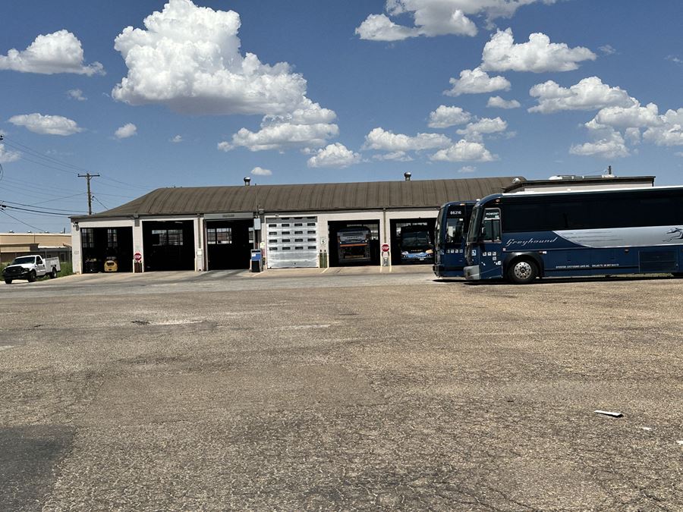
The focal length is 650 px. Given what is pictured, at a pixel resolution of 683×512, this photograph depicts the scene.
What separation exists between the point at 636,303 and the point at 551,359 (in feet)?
24.8

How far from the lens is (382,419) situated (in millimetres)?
5668

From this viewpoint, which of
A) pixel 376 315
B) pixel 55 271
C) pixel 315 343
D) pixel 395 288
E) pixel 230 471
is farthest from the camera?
pixel 55 271

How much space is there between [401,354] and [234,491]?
16.4 ft

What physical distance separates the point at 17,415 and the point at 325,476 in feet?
11.6

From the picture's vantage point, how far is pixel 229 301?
1883 cm

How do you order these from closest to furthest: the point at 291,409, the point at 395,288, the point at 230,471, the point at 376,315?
1. the point at 230,471
2. the point at 291,409
3. the point at 376,315
4. the point at 395,288

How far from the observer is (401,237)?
4569 cm

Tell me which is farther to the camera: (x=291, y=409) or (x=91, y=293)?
(x=91, y=293)

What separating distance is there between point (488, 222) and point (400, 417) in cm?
1798

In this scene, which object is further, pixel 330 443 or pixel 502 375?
pixel 502 375

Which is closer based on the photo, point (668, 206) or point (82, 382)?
point (82, 382)

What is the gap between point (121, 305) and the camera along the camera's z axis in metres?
18.3

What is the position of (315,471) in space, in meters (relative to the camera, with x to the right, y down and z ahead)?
(-0.18, 1.47, 4.44)

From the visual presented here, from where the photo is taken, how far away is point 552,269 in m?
22.5

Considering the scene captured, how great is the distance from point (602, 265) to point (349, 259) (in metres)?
25.0

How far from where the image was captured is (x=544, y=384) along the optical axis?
6855 mm

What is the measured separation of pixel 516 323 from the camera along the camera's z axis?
1188 cm

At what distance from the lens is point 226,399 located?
6.62m

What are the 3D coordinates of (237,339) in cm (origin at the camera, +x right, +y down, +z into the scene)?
(-172, 139, 1084)

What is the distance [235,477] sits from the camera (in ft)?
14.3

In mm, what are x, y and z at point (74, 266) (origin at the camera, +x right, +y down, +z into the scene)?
(-19207, 765, 46969)

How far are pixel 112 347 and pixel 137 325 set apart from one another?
289 cm
